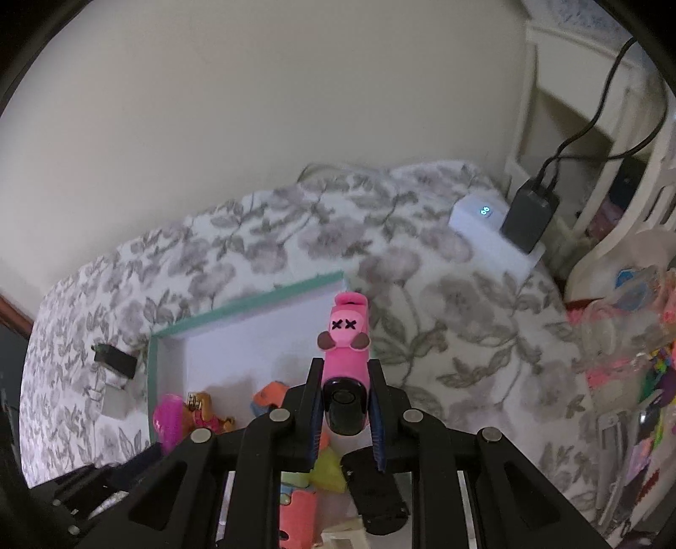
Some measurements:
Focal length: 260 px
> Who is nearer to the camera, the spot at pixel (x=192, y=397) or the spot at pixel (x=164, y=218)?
The spot at pixel (x=192, y=397).
